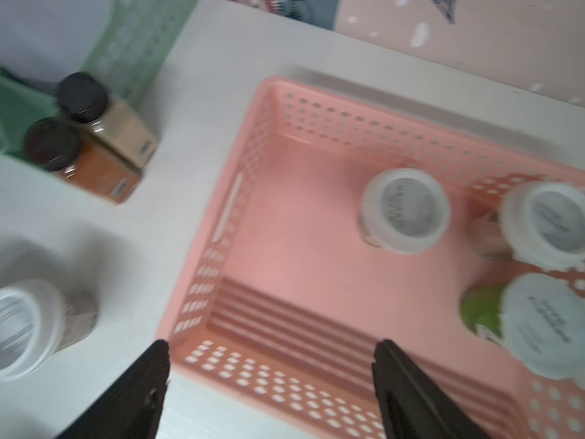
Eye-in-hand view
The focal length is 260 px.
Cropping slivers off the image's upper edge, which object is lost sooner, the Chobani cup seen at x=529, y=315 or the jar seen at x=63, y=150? the jar
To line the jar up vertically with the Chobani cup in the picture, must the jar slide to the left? no
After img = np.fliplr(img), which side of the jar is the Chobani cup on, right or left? left
